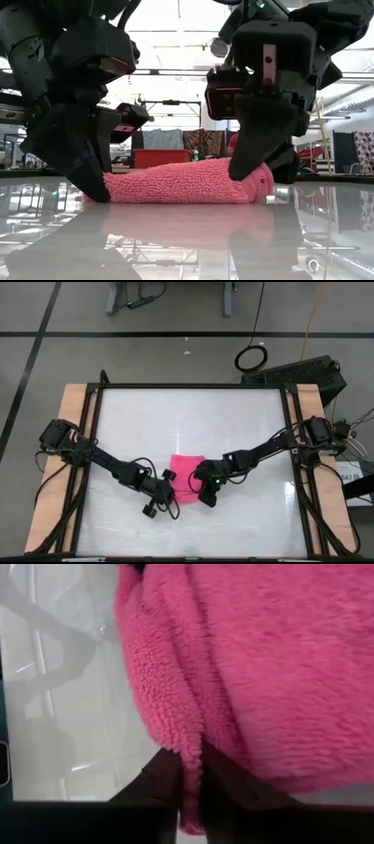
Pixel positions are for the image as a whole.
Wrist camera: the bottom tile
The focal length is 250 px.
extra depth of the towel at pixel (266,665) over the spot at pixel (225,813)	0.038 meters.
further back: the spot at pixel (152,774) or the spot at pixel (155,643)	The spot at pixel (155,643).
camera-to-spot at pixel (230,615) distance	0.114 meters.
